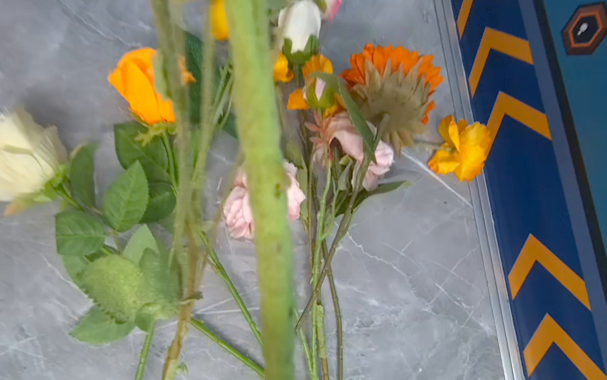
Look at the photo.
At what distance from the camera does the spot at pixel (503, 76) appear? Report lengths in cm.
Close to 46.5 cm.
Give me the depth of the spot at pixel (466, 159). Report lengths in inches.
About 16.1 in from the camera.
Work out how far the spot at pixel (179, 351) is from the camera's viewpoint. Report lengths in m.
0.301 m from the camera.
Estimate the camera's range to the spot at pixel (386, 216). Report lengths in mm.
Estimated at 385 mm.
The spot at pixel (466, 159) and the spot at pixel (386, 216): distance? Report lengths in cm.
It's about 10.8 cm.
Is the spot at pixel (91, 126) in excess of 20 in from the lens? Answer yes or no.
no
